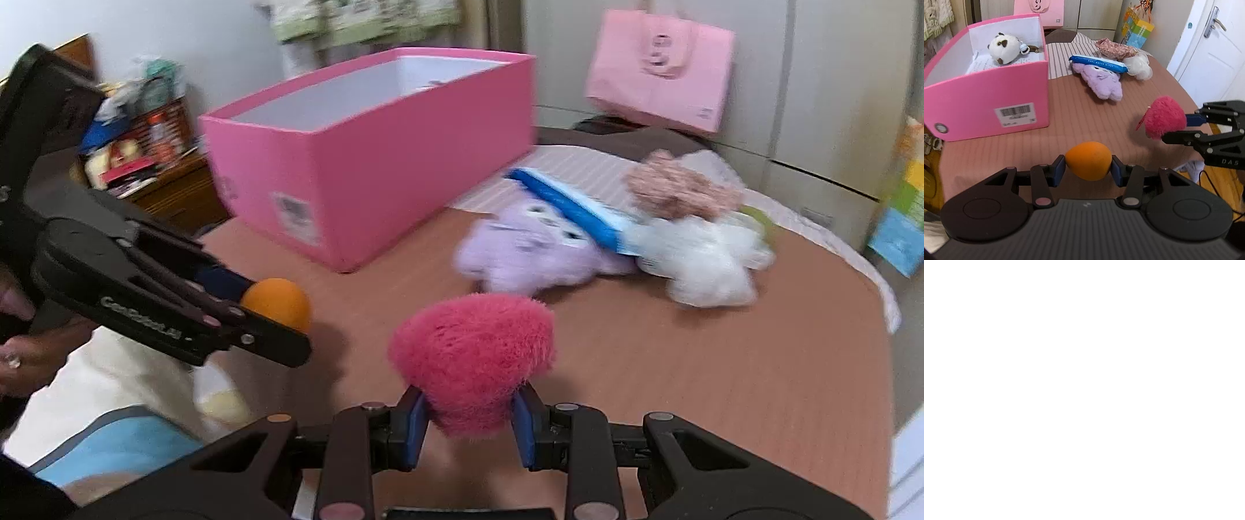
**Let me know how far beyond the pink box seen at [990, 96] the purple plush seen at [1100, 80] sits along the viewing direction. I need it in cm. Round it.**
10 centimeters

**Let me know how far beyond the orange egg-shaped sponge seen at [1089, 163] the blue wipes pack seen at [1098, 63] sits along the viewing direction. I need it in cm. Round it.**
15 centimeters

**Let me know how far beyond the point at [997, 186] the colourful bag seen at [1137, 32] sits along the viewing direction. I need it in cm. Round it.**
64 centimeters

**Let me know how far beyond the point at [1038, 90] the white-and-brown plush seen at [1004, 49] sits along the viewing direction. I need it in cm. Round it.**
10 centimeters

